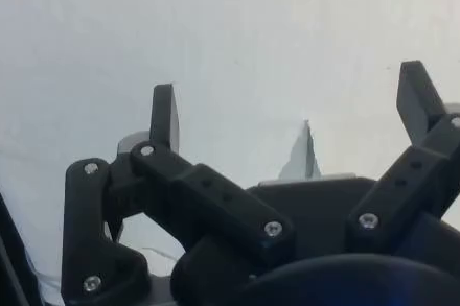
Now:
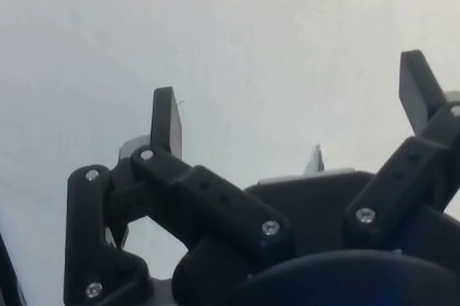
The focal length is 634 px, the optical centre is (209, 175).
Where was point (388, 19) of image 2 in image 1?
[371, 2]
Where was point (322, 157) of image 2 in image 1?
[311, 131]
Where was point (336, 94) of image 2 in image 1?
[322, 73]
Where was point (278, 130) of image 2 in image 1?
[268, 107]
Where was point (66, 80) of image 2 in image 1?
[60, 66]
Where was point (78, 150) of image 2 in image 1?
[76, 130]
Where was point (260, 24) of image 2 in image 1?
[247, 10]
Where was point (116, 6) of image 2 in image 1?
out of view
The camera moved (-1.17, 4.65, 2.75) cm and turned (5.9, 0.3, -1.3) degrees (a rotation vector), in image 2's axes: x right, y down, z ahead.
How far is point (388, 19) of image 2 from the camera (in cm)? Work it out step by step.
In image 1: (371, 2)
Lens distortion: small
Without the rotation = (371, 2) rotated by (-5.9, -0.3, 1.3) degrees = (367, 74)
Shift in y = 74 - 19 = 55 px
Pixels from centre = 74 - 175 = -101 px
Depth = (focal length × move down - pixels from centre × move ahead) / shift = (634 × 4.65 - (-101) × 2.75) / 55 = (2948.1 - (-277.75)) / 55 = 3225.85 / 55 = 58.7 cm
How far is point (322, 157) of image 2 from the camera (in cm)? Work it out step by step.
In image 1: (311, 131)
Lens distortion: small
Without the rotation = (311, 131) rotated by (-5.9, -0.3, 1.3) degrees = (308, 199)
Shift in y = 199 - 157 = 42 px
Pixels from centre = 199 - 175 = 24 px
Depth = (focal length × move down - pixels from centre × move ahead) / shift = (634 × 4.65 - 24 × 2.75) / 42 = (2948.1 - 66) / 42 = 2882.1 / 42 = 68.6 cm
